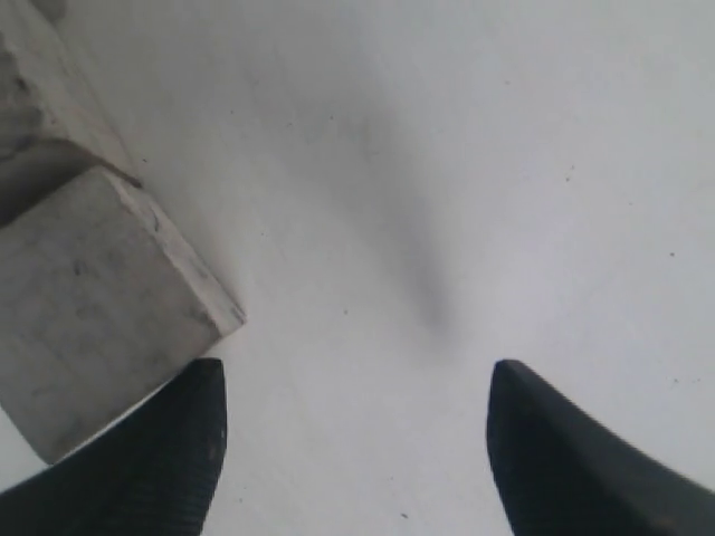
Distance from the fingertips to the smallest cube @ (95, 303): 56 mm.
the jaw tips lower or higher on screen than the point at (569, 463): Higher.
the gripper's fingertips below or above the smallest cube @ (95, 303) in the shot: Below.
